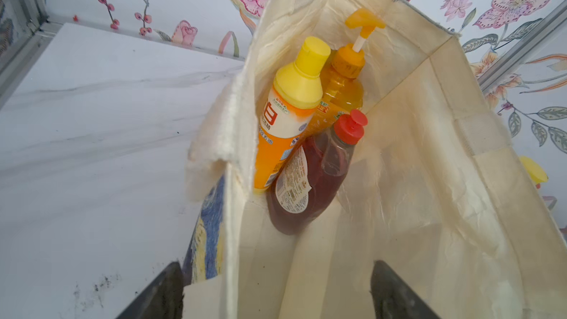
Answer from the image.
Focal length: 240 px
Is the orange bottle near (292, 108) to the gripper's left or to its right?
Right
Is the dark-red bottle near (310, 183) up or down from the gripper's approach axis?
Down
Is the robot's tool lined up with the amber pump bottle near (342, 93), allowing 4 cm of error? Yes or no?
No
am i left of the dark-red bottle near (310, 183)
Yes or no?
Yes
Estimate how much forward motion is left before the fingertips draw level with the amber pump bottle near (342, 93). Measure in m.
0.212 m
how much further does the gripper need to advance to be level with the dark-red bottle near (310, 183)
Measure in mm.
159 mm
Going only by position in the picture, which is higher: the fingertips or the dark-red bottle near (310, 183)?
The dark-red bottle near (310, 183)
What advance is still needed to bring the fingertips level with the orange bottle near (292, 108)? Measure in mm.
169 mm
